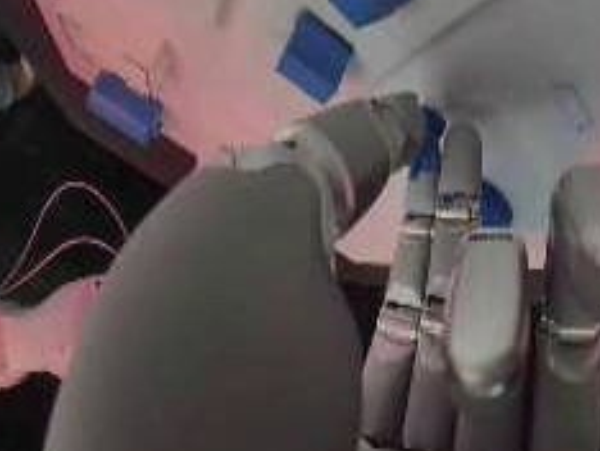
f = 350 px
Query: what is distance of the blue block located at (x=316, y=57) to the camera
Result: That's 4.4 inches.
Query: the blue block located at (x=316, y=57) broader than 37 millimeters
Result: No
